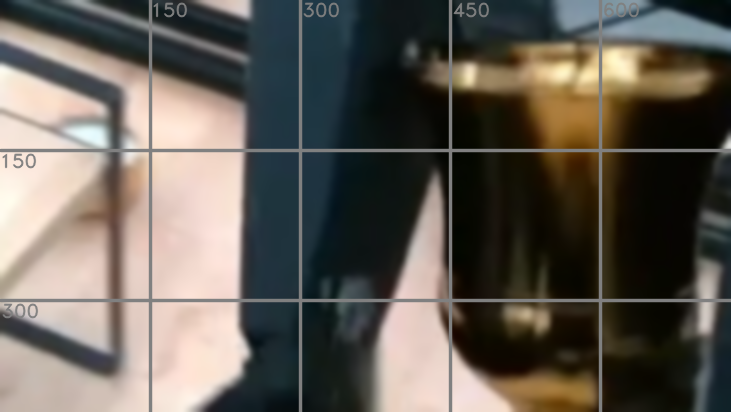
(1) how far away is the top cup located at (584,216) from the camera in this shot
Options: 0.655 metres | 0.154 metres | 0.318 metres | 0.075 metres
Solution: 0.075 metres
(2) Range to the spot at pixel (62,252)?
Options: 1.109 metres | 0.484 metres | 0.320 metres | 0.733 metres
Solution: 0.484 metres
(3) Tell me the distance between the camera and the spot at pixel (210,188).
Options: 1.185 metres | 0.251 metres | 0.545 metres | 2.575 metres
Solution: 0.545 metres
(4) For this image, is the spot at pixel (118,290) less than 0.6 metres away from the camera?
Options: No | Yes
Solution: Yes
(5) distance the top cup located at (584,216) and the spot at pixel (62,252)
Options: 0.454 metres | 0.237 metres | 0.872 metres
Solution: 0.454 metres
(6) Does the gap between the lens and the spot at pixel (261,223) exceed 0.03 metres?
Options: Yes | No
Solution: Yes
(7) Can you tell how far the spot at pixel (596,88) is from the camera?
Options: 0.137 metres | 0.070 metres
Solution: 0.070 metres
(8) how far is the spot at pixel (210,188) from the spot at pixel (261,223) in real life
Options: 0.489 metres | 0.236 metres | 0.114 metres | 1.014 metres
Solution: 0.489 metres
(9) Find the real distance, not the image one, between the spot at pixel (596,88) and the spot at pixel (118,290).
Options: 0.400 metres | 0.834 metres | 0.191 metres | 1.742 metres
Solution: 0.400 metres
